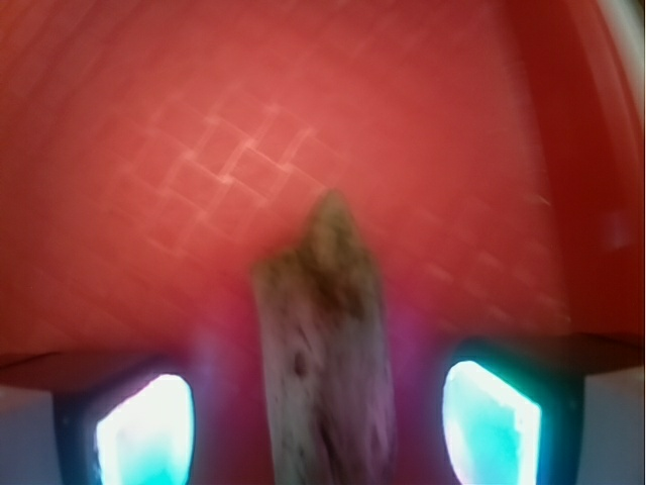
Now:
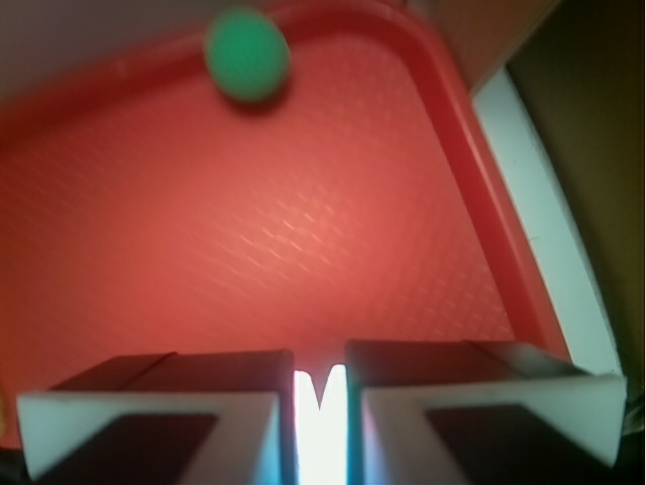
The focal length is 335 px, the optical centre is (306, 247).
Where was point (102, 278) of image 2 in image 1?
out of view
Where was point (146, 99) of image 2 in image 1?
out of view
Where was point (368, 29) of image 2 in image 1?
out of view
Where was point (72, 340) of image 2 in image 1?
out of view
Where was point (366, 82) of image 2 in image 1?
out of view
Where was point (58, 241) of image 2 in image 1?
out of view
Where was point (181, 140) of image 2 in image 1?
out of view
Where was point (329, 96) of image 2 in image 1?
out of view
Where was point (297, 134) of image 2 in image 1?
out of view
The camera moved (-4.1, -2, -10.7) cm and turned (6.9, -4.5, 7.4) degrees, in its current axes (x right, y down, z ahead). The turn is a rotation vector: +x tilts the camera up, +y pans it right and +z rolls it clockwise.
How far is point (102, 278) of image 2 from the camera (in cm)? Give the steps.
In image 1: out of view, so can't triangulate
Depth ≈ 16.8 cm
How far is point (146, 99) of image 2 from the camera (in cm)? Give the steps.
In image 1: out of view, so can't triangulate
Depth ≈ 17.7 cm
